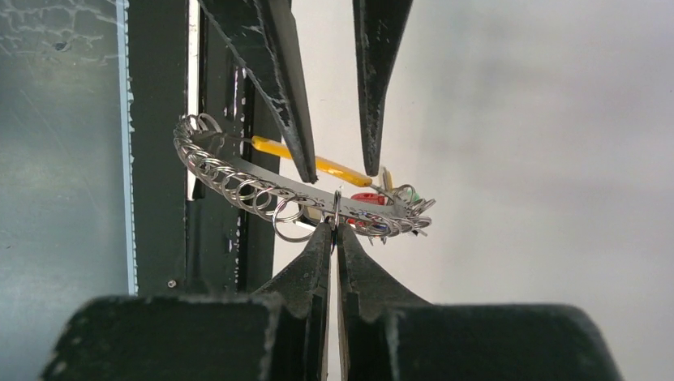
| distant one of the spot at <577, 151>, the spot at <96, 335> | spot at <577, 151> |
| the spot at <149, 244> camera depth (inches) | 15.7 |
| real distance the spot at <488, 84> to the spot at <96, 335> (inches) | 15.8 |
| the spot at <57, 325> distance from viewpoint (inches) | 16.8 |
